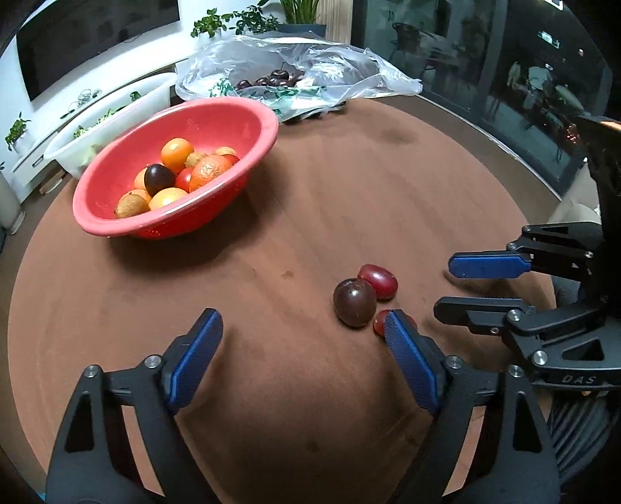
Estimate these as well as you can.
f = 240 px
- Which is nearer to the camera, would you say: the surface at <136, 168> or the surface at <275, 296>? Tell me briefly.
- The surface at <275, 296>, it seems.
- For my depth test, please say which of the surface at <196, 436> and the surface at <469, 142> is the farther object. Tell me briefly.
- The surface at <469, 142> is farther.
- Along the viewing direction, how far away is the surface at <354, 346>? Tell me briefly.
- Around 0.132 meters.
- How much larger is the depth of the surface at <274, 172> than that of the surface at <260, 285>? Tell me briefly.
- Estimated 0.067 meters.
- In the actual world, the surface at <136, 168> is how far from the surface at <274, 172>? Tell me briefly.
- It's about 0.159 meters.
